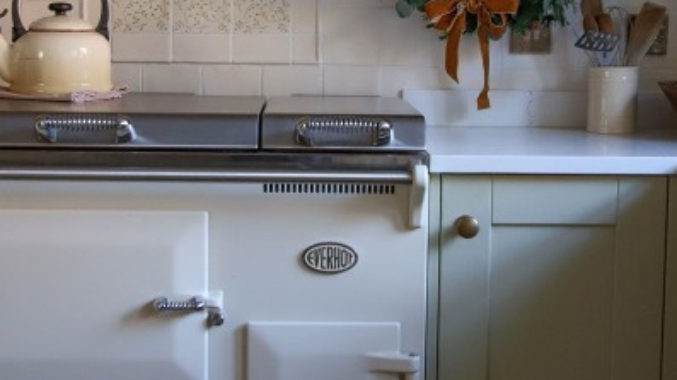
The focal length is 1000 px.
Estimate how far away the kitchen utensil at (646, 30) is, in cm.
223.0
